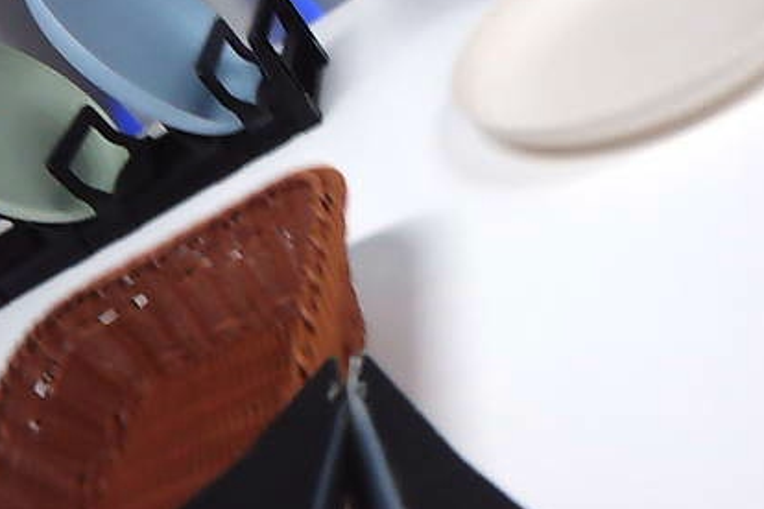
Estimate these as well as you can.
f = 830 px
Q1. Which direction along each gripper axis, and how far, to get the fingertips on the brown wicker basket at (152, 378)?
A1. left: 99 millimetres, then down: 154 millimetres, then forward: 248 millimetres

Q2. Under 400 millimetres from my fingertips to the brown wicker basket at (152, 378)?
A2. yes

